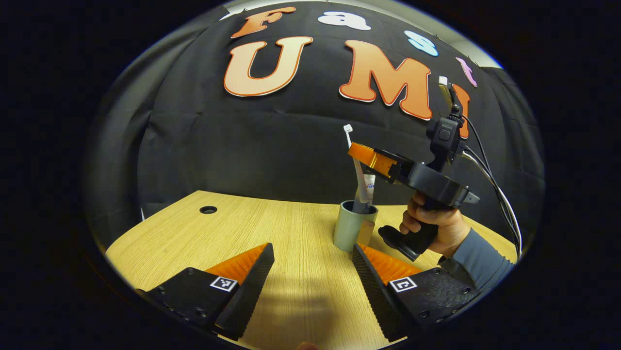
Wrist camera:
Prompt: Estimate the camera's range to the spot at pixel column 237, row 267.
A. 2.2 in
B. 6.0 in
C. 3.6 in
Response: C

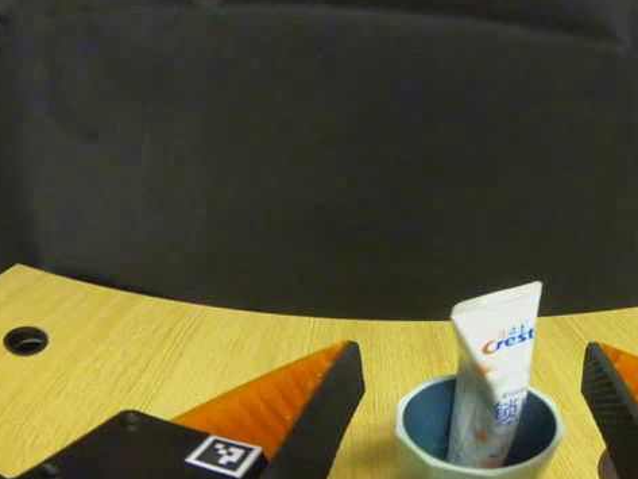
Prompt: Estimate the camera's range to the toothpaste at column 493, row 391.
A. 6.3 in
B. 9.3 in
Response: A

